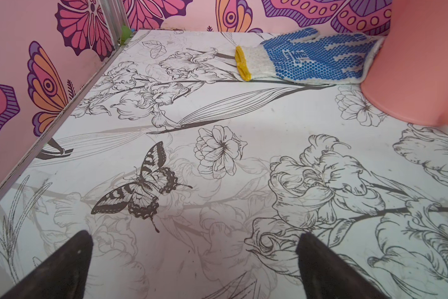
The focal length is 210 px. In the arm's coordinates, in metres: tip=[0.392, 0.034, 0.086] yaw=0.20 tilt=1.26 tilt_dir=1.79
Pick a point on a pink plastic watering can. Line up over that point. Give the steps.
Pink plastic watering can: at (437, 38)
Spot straight below the gripper: (203, 283)
Error right in the picture ≈ 0.208 m
Error up in the picture ≈ 0.141 m
Picture right, in the arm's axes = (cos(yaw), sin(yaw)) = (cos(0.20), sin(0.20)) = (0.980, 0.199)
Picture up, in the arm's axes = (-sin(yaw), cos(yaw)) = (-0.199, 0.980)
Move = error right × picture right + error up × picture up = 0.208 × (0.980, 0.199) + 0.141 × (-0.199, 0.980) = (0.176, 0.180) m
Target = tip + move = (0.392, 0.034) + (0.176, 0.180) = (0.568, 0.214) m
Distance to move = √(0.176² + 0.180²) = 0.252 m
Lined up already (within 0.02 m)? 0.252 ≥ 0.02, so no
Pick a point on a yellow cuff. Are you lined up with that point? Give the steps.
Yellow cuff: at (243, 64)
Spot straight below the gripper: (203, 283)
Error right in the picture ≈ 0.067 m
Error up in the picture ≈ 0.238 m
Picture right, in the arm's axes = (cos(yaw), sin(yaw)) = (cos(0.20), sin(0.20)) = (0.980, 0.199)
Picture up, in the arm's axes = (-sin(yaw), cos(yaw)) = (-0.199, 0.980)
Move = error right × picture right + error up × picture up = 0.067 × (0.980, 0.199) + 0.238 × (-0.199, 0.980) = (0.018, 0.247) m
Target = tip + move = (0.392, 0.034) + (0.018, 0.247) = (0.410, 0.281) m
Distance to move = √(0.018² + 0.247²) = 0.248 m
Lined up (within 0.02 m)? 0.248 ≥ 0.02, so no
